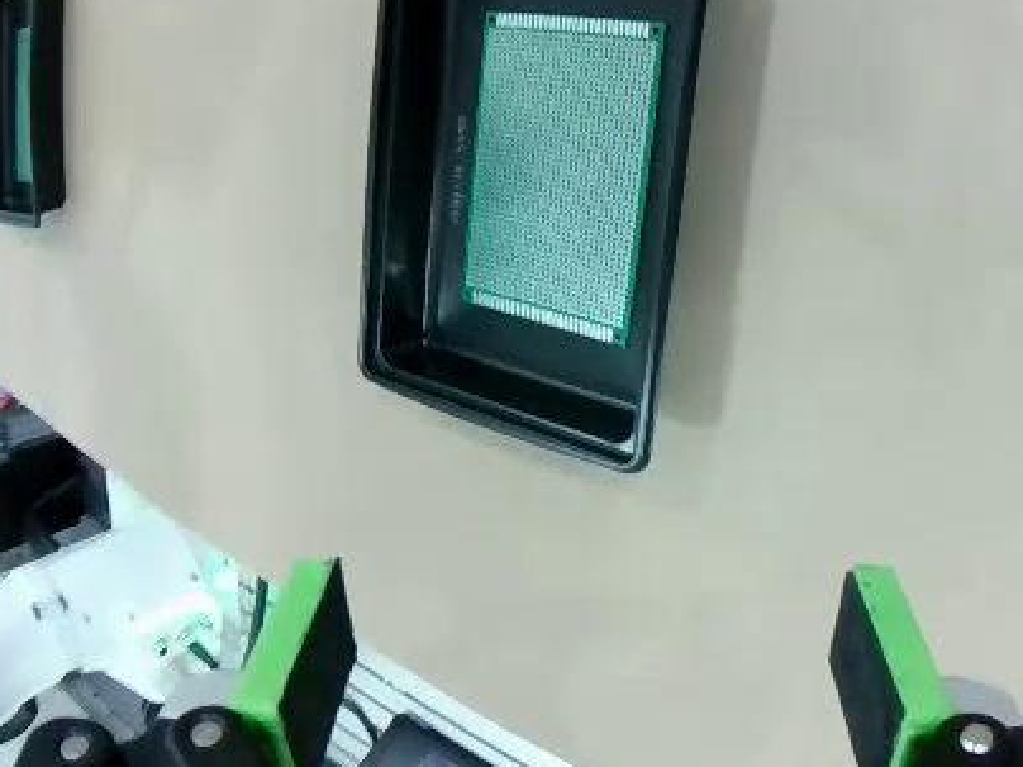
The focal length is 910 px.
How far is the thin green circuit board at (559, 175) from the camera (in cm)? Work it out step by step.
Physical size ≈ 12.1 cm
Edge pixels: (545, 325), (576, 15)
Size in the image = √((576 - 545)² + (325 - 15)²) = 312 px
Distance = focal length × physical size / size in the image = 910 × 12.1 / 312 = 35.3 cm
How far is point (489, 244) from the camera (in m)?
0.366
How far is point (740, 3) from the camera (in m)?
0.289
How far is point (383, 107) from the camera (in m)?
0.345
